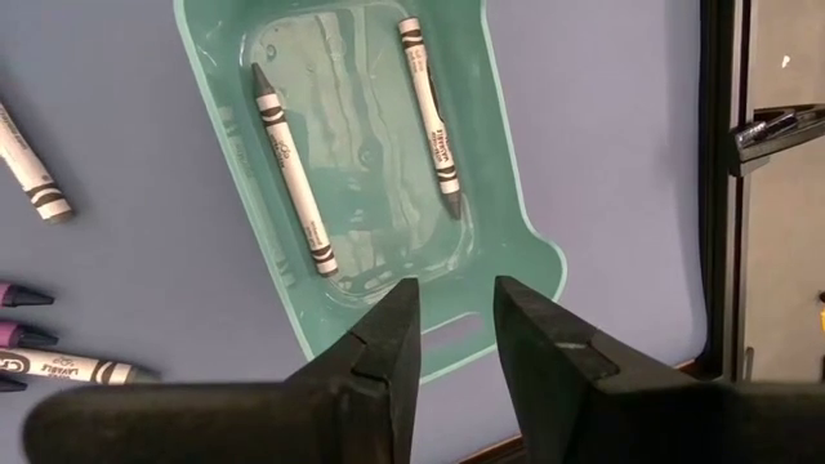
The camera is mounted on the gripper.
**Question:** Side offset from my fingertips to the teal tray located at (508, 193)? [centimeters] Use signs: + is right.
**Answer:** 3.1

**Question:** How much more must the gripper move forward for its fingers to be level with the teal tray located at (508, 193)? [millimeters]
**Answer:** 81

